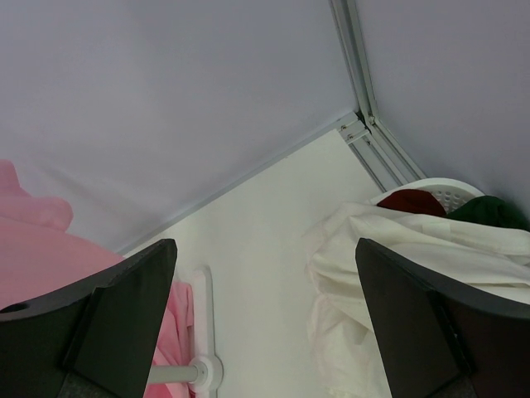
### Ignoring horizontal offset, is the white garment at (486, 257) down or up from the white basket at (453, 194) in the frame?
Down

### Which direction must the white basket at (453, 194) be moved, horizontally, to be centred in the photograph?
Left

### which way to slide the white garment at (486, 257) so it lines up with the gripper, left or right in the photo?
Left

